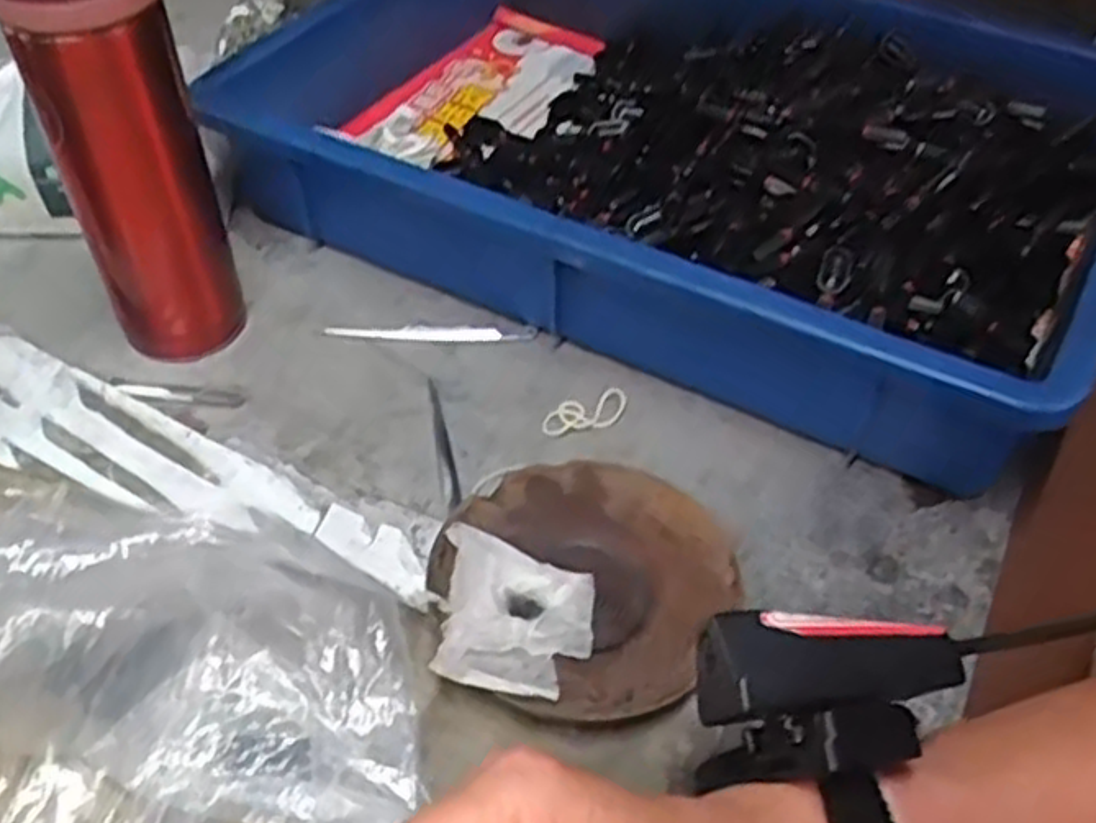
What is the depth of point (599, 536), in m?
0.401
